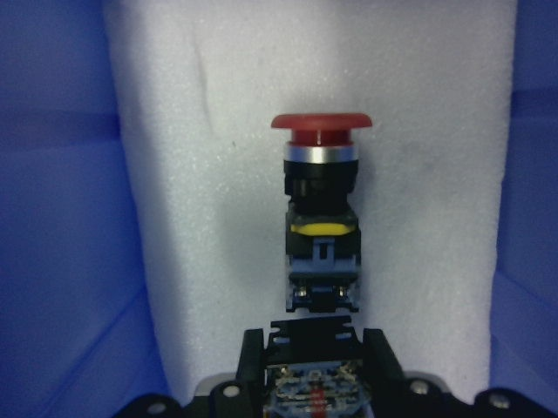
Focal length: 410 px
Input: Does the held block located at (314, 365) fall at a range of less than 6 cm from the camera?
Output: No.
